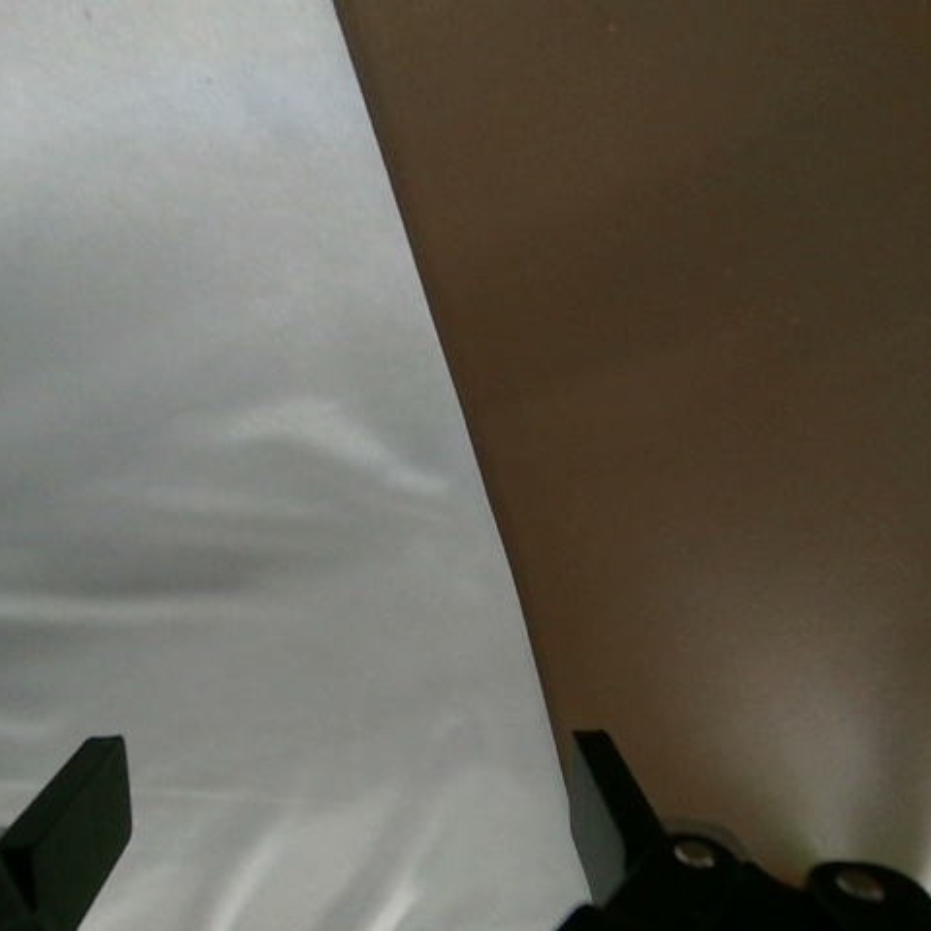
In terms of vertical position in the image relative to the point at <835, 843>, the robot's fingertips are further up.
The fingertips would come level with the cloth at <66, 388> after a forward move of 8.9 cm.
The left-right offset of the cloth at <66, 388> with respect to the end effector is 9.7 cm to the left.
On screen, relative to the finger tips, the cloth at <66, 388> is higher.
